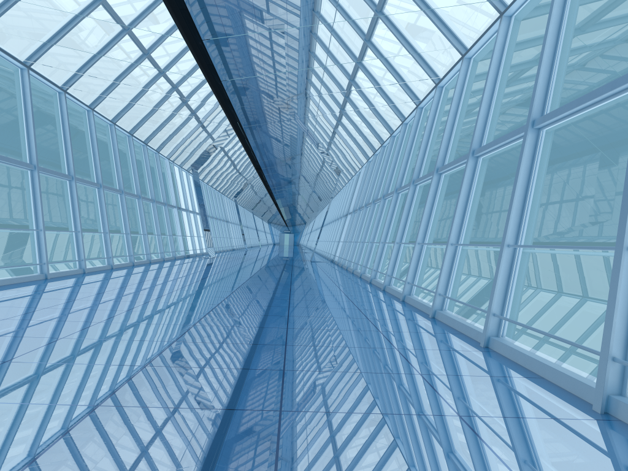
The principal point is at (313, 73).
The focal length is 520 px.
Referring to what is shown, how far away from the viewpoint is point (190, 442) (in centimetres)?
242

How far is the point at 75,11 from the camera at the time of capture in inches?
286

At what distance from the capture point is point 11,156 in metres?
33.2

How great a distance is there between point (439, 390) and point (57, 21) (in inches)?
280

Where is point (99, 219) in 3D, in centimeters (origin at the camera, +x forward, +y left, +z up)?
(2946, 1220, -826)

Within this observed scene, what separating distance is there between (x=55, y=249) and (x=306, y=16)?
27.9 m

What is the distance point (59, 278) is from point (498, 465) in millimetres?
10635

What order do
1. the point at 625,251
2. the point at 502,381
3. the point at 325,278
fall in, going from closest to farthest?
1. the point at 625,251
2. the point at 502,381
3. the point at 325,278

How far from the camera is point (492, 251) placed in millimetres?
25262

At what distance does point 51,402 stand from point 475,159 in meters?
6.05

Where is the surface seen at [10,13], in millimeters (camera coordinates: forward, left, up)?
(8110, 4737, 936)

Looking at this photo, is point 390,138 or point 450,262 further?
point 390,138

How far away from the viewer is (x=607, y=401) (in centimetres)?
311

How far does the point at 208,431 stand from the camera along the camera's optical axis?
2.56 meters

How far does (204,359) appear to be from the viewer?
4080mm

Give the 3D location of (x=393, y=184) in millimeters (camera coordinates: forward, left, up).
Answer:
(24555, -3756, -5259)

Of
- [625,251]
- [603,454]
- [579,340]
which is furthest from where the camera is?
[579,340]

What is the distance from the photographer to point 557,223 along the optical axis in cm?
3108

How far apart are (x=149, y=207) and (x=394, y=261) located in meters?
26.4

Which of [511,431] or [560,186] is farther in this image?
[560,186]

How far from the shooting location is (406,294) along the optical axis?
883cm

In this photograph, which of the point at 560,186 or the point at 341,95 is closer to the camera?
the point at 341,95

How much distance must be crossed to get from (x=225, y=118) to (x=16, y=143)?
91.5 feet
